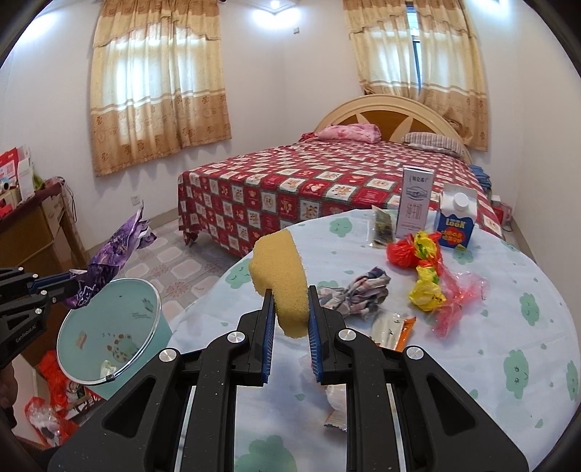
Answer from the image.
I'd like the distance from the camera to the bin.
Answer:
0.315 meters
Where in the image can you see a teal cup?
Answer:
not in view
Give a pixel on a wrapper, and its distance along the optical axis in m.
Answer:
[112, 254], 0.173 meters
